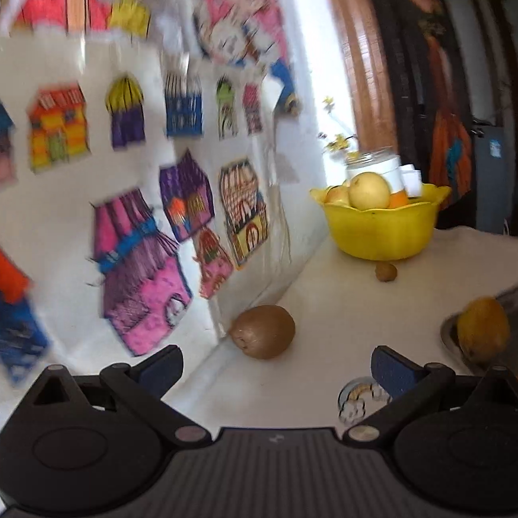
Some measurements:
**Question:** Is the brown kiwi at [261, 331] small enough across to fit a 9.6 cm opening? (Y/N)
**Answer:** Y

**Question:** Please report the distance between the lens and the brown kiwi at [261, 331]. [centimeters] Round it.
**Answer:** approximately 27 cm

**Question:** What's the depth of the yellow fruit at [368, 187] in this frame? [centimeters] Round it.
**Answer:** approximately 34 cm

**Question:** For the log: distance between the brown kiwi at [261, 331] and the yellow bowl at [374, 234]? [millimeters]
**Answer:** approximately 213 mm

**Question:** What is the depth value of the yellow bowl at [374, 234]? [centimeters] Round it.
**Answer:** approximately 38 cm

